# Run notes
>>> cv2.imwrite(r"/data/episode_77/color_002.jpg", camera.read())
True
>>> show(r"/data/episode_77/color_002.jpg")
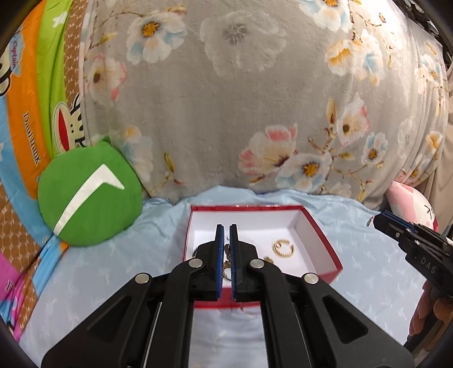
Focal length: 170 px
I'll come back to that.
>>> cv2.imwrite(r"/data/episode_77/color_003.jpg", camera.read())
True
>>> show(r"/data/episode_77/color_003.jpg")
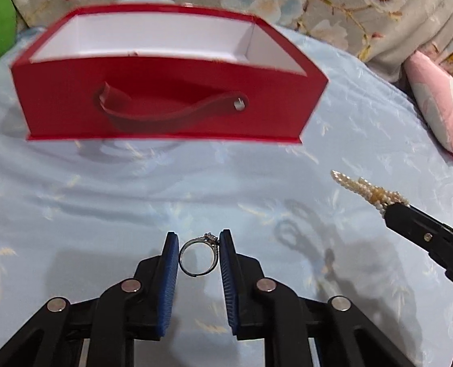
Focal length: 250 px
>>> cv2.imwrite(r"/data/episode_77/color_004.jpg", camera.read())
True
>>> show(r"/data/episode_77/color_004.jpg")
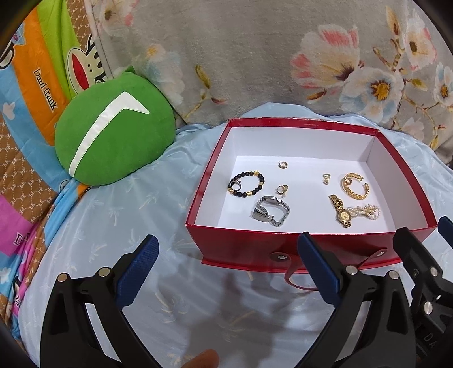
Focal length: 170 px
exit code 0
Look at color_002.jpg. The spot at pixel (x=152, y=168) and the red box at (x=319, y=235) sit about 52.8 centimetres from each other.
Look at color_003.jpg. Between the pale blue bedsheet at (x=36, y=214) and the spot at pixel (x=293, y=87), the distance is 26.7 centimetres.
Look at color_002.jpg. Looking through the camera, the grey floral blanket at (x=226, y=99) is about 41.7 centimetres away.
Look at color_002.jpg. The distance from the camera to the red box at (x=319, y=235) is 38.5 centimetres.
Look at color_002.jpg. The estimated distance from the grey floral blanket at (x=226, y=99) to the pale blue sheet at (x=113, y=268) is 52.4 centimetres.
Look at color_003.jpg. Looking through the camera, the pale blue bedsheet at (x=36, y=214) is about 15.7 centimetres away.
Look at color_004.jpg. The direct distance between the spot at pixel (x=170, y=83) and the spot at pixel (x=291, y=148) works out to 34.9 centimetres.
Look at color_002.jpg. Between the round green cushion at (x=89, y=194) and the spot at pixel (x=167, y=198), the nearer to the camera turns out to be the round green cushion at (x=89, y=194).
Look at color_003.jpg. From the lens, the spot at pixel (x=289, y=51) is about 30.6 centimetres away.
